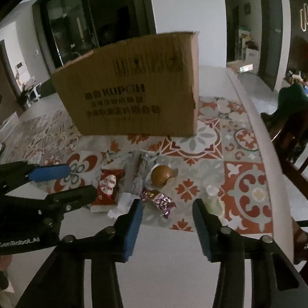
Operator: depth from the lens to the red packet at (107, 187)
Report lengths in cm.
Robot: 16.6cm
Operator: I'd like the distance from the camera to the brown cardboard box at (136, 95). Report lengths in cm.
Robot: 18.1cm
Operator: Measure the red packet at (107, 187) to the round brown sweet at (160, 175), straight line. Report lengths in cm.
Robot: 6.6cm
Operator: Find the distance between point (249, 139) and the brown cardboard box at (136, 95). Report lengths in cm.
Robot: 18.4cm
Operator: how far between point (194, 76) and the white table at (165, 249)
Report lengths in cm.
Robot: 19.2cm
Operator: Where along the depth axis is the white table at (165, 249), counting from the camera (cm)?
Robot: 12.5cm
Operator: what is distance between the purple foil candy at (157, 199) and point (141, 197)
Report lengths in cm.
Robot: 2.9cm
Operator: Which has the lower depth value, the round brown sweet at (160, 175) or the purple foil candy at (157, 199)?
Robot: the purple foil candy
